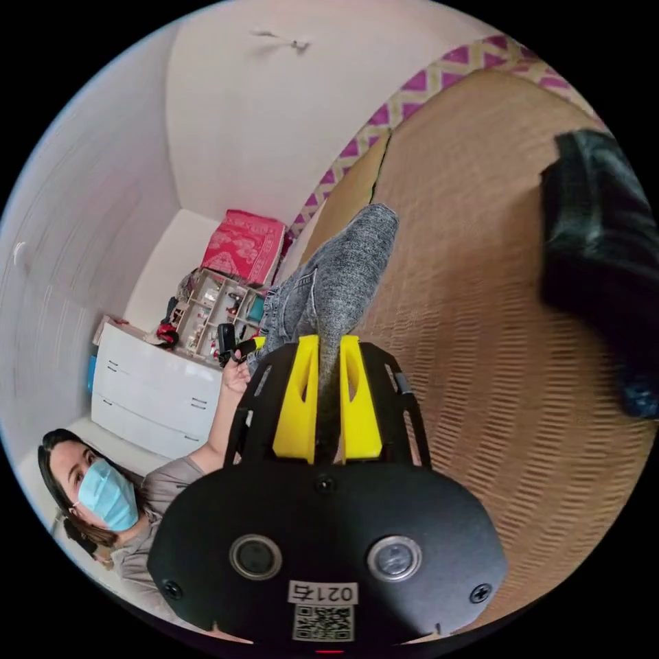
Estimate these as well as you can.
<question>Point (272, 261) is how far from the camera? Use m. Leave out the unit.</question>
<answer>3.45</answer>
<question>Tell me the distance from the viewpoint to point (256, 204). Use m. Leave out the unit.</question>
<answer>3.02</answer>
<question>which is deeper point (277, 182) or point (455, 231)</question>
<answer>point (277, 182)</answer>
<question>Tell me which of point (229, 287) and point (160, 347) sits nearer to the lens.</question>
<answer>point (160, 347)</answer>
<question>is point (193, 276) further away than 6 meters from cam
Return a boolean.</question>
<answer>false</answer>
